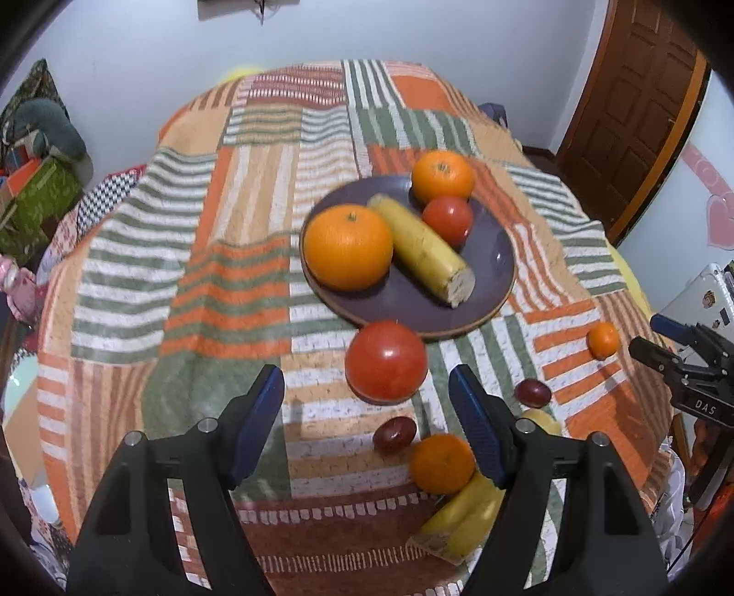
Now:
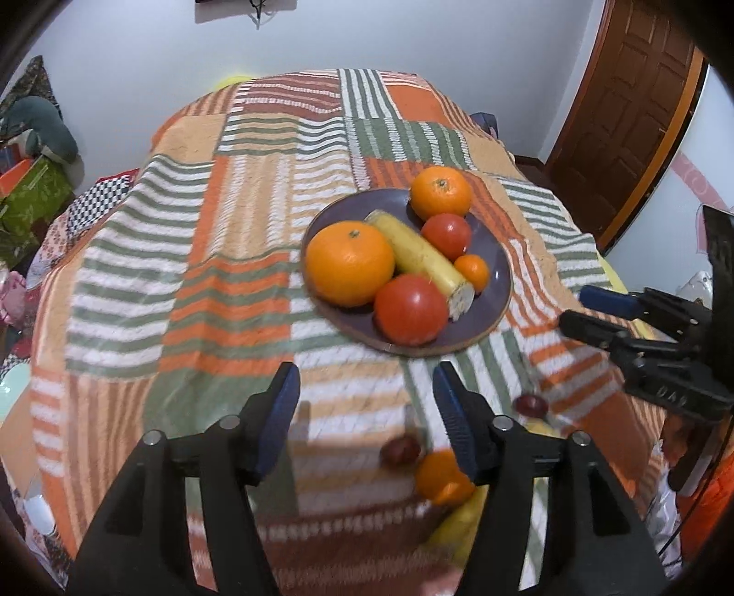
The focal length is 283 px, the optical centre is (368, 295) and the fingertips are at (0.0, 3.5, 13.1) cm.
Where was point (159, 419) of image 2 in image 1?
[158, 401]
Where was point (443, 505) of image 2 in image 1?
[439, 494]
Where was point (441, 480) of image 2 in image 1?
[436, 468]
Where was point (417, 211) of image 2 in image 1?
[418, 195]
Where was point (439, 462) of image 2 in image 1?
[434, 449]
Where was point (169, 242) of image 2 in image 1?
[173, 232]
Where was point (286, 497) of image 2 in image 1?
[278, 481]
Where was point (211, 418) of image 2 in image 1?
[208, 401]
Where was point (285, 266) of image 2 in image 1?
[285, 251]
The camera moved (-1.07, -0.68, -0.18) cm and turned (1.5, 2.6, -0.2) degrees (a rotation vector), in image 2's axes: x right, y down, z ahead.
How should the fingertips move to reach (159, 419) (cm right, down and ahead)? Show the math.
In image 1: (158, 401)
Lens distortion: too large to triangulate
Estimated depth ≈ 13.2 cm
Right of the camera ≈ -13.5 cm
Down from the camera ≈ 8.0 cm
Offset = (right, down, depth) − fingertips = (-13.5, 8.0, 13.2) − (0.0, 3.5, 13.1) = (-13.5, 4.5, 0.1) cm
Between the fingers? no
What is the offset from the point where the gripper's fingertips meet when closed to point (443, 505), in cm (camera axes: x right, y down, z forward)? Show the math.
In image 1: (439, 494)
Lens distortion: too large to triangulate
Estimated depth ≈ 12.5 cm
Right of the camera ≈ 4.3 cm
Down from the camera ≈ 12.1 cm
Offset = (right, down, depth) − fingertips = (4.3, 12.1, 12.5) − (0.0, 3.5, 13.1) = (4.3, 8.6, -0.6) cm
Between the fingers? no
